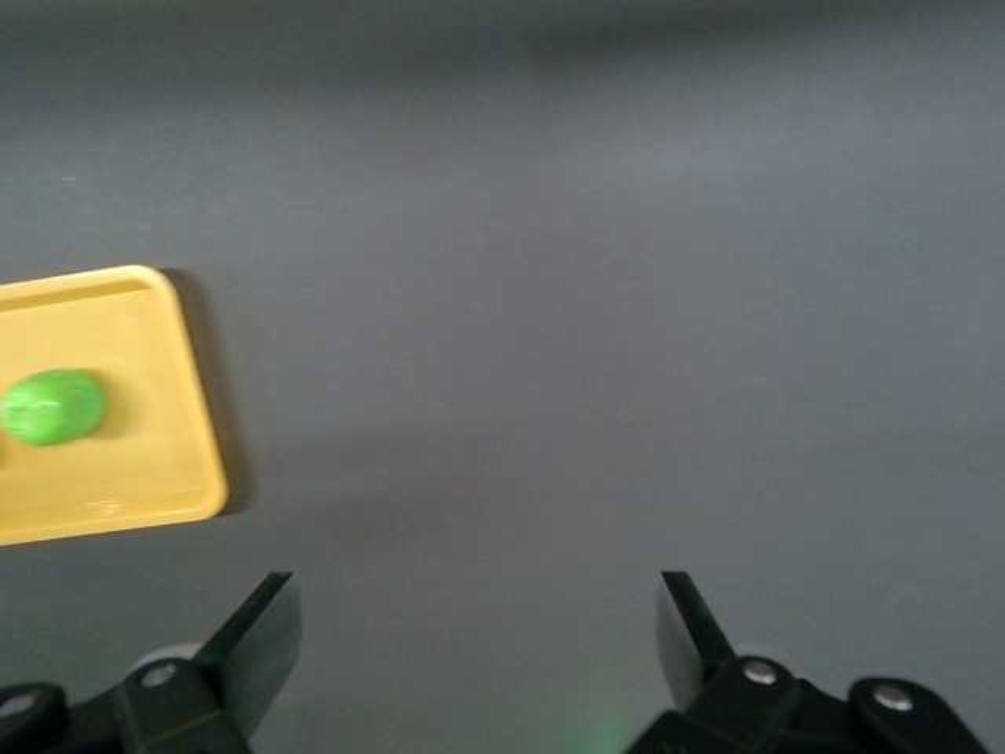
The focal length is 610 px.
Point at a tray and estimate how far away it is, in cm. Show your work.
Location: (148, 470)
Endpoints: (82, 273), (115, 530)
Size in the image = √((115 - 82)² + (530 - 273)²) = 259 px
Real size ≈ 26.7 cm
Depth = focal length · real size / size in the image = 610 · 26.7 / 259 = 62.9 cm
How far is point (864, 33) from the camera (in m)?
0.532
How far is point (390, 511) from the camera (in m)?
0.642
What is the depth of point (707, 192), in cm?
56.5
